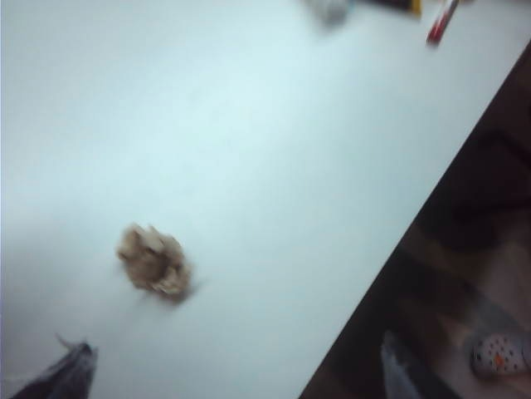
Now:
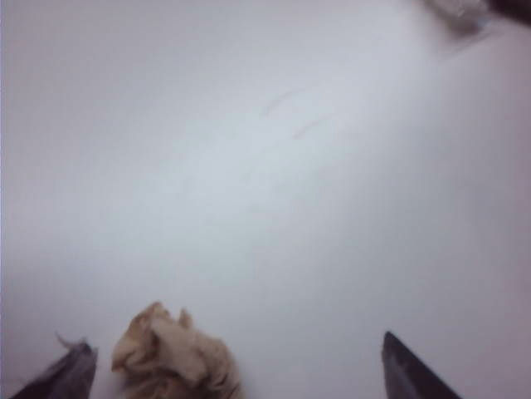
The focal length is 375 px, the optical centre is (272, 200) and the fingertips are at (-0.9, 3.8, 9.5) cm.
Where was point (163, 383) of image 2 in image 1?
[144, 256]
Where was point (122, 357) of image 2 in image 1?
[120, 250]
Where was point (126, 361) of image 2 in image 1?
[123, 251]
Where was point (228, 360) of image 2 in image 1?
[175, 243]
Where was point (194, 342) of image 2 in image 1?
[156, 235]
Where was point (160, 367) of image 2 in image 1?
[141, 247]
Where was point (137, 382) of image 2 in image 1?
[130, 261]
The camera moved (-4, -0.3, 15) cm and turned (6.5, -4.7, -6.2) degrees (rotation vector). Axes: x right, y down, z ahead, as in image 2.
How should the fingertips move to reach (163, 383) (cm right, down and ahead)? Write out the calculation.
Match in image 1: (144, 256)
Lens distortion: small
Without the rotation = (144, 256) rotated by (-6.5, 4.7, 6.2) degrees = (168, 286)
Disparity in y = 286 - 383 = -97 px
Pixels from centre = 286 - 200 = 86 px
Depth = (focal length × move down - pixels from centre × move ahead) / disparity = (375 × (-0.3) - 86 × 15) / (-97) = (-112.5 - 1290) / (-97) = -1402.5 / (-97) = 14.5 cm
Right of the camera = (x - centre x) × depth / focal length = (163 - 272) × 14.5 / 375 = -4.2 cm
Down from the camera = (y - centre y) × depth / focal length = (383 - 200) × 14.5 / 375 = 7.1 cm
From the fingertips = (right, down, depth) - fingertips = (-4.2, 7.1, 14.5) - (-0.9, 3.8, 9.5) = (-3.3, 3.3, 5.0) cm
Would closing now pinch that exact spot? no
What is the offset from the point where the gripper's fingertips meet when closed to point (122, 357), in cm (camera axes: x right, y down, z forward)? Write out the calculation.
Match in image 1: (120, 250)
Lens distortion: small
Without the rotation = (120, 250) rotated by (-6.5, 4.7, 6.2) degrees = (146, 277)
Disparity in y = 277 - 357 = -80 px
Pixels from centre = 277 - 200 = 77 px
Depth = (focal length × move down - pixels from centre × move ahead) / disparity = (375 × (-0.3) - 77 × 15) / (-80) = (-112.5 - 1155) / (-80) = -1267.5 / (-80) = 15.8 cm
Right of the camera = (x - centre x) × depth / focal length = (122 - 272) × 15.8 / 375 = -6.3 cm
Down from the camera = (y - centre y) × depth / focal length = (357 - 200) × 15.8 / 375 = 6.6 cm
From the fingertips = (right, down, depth) - fingertips = (-6.3, 6.6, 15.8) - (-0.9, 3.8, 9.5) = (-5.4, 2.8, 6.3) cm
Would closing now pinch that exact spot? no
